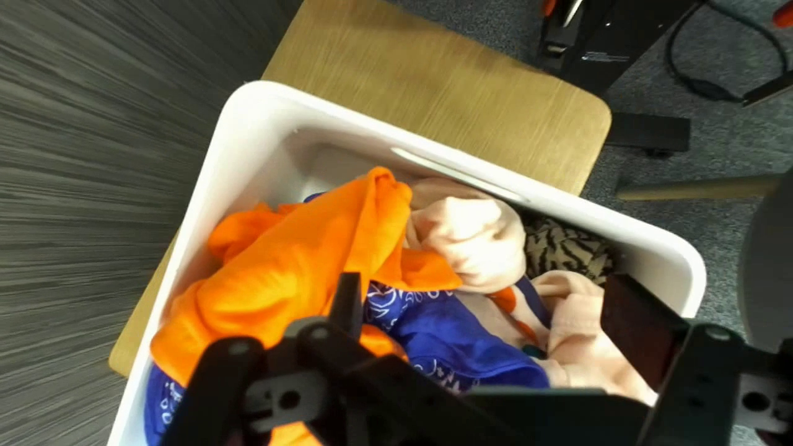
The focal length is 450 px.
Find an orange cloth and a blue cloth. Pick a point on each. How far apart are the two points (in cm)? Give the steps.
Orange cloth: pixel (285, 249), depth ≈ 25.5 cm
Blue cloth: pixel (455, 352), depth ≈ 26.5 cm
Offset in the image plane ≈ 11.4 cm
Depth offset = 26.5 − 25.5 = 1.0 cm
Total distance = √(offset in the image plane² + depth offset²) = √(11.4² + 1.0²) = 11.4 cm
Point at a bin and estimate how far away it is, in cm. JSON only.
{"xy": [295, 144], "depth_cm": 36.5}
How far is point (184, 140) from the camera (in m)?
0.573
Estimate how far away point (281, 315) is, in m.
0.254
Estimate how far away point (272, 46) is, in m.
0.709
